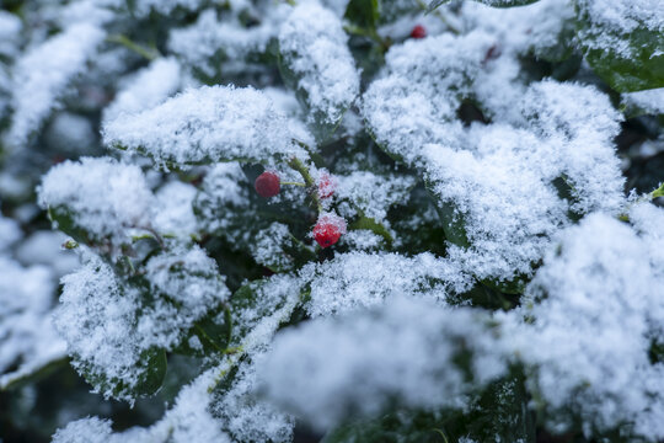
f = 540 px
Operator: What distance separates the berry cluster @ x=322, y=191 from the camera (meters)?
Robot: 0.166
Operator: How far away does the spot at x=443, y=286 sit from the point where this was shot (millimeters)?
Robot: 154
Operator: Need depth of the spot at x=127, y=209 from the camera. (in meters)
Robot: 0.149
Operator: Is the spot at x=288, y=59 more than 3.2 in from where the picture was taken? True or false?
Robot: True.
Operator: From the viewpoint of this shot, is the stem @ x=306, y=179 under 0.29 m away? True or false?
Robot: True.
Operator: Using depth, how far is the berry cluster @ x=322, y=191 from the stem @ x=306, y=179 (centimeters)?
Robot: 0.7
